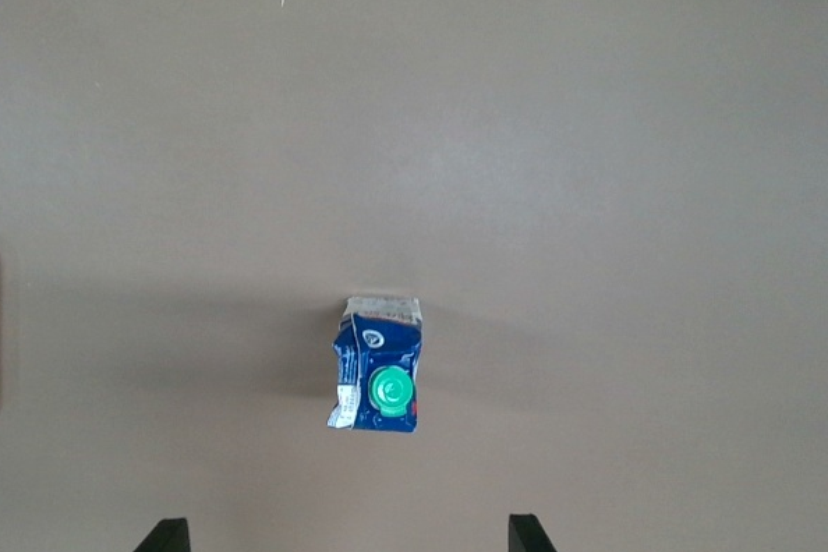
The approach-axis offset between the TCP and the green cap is 23 cm.
